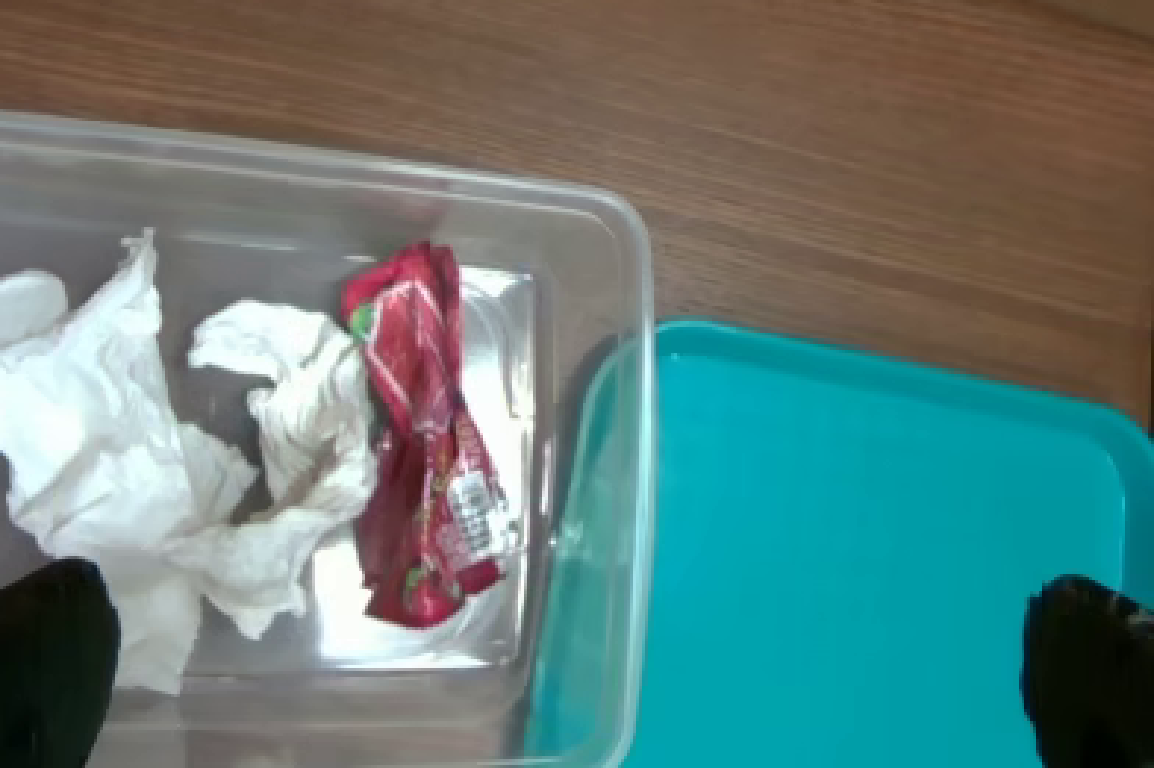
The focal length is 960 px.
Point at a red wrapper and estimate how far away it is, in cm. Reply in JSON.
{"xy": [431, 528], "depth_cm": 34.3}
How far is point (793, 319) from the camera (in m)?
0.443
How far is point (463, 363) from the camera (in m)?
0.388
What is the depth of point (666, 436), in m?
0.414
